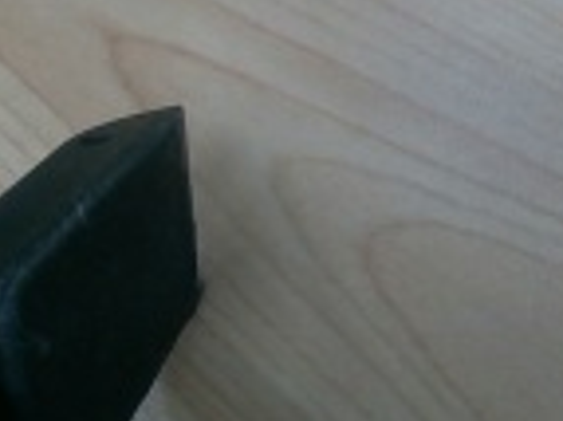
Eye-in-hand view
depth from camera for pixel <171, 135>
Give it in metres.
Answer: 0.087 metres.
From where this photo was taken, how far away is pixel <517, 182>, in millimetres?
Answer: 104 millimetres.
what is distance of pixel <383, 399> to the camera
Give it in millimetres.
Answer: 97 millimetres.
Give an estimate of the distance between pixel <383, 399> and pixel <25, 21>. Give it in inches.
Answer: 2.9 inches.
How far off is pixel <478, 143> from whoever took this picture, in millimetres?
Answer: 107 millimetres.
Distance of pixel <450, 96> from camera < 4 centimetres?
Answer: No.
